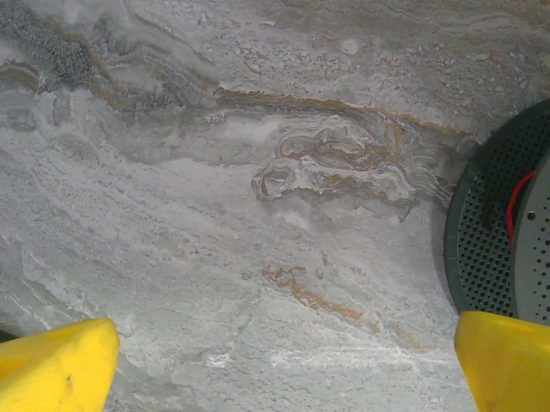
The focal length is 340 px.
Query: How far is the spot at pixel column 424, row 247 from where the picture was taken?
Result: 220 mm
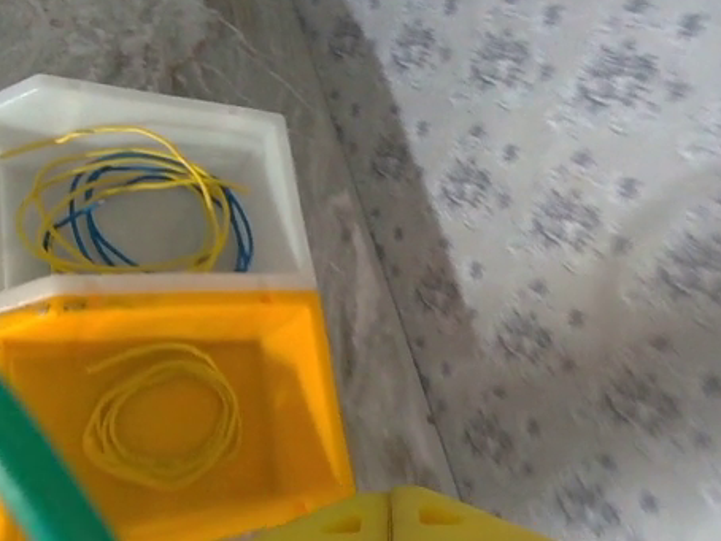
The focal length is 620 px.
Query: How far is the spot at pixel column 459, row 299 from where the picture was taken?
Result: 461 mm
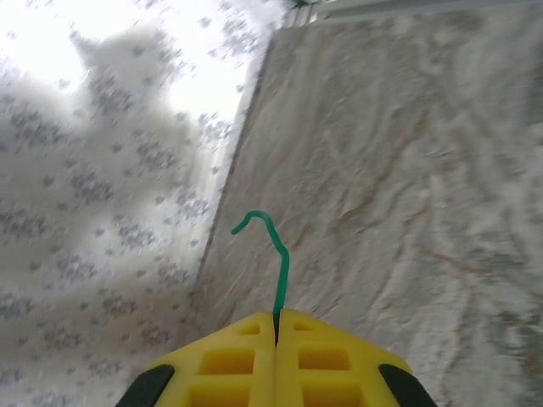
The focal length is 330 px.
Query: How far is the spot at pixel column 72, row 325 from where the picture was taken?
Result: 467 mm
